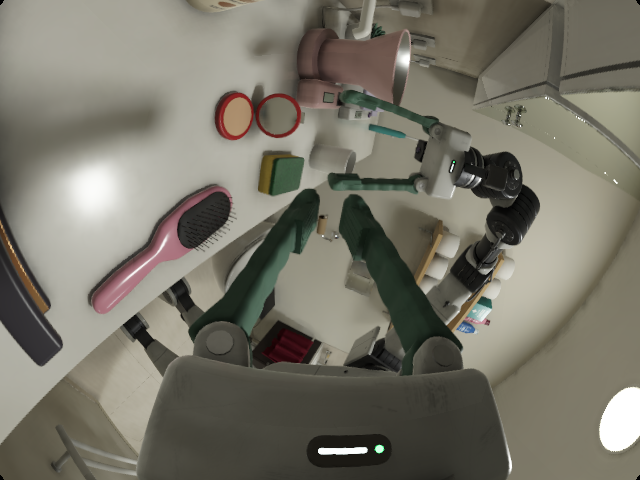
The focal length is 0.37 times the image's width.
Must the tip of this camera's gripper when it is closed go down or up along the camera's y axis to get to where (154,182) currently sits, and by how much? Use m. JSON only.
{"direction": "up", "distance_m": 0.040}

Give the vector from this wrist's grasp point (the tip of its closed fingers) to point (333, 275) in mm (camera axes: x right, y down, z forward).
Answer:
(80, 249, 1346)

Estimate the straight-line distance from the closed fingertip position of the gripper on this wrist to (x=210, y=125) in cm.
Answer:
19.8

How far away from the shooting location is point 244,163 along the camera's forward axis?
33.6cm

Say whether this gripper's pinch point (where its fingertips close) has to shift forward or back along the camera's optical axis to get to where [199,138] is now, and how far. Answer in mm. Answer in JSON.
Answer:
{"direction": "forward", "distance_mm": 67}

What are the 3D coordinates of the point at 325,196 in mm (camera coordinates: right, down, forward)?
(30, -235, 1276)

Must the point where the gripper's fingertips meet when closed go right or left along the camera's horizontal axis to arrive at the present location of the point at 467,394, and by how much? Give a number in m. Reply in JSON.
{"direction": "right", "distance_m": 0.035}

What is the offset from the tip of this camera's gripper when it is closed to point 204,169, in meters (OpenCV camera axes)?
(-0.153, -0.068, 0.094)

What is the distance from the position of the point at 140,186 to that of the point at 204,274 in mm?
1545

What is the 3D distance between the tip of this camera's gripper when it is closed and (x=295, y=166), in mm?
269

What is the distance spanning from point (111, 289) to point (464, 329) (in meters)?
1.544

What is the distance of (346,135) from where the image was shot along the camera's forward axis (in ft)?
2.224

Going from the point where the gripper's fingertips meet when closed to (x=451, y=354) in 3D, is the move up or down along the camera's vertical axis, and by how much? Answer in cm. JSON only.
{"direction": "down", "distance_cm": 6.2}

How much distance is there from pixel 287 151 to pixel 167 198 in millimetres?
257

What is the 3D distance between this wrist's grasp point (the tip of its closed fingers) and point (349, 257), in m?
1.239

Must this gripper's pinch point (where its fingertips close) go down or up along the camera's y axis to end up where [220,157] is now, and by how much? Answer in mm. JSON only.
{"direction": "up", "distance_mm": 89}

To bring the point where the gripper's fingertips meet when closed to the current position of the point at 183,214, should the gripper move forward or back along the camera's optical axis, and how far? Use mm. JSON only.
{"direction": "forward", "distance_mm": 70}

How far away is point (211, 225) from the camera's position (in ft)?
0.951

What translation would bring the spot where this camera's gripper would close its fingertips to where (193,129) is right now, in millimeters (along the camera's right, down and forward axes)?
(-153, -106, 53)

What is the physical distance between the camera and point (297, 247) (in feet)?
0.480
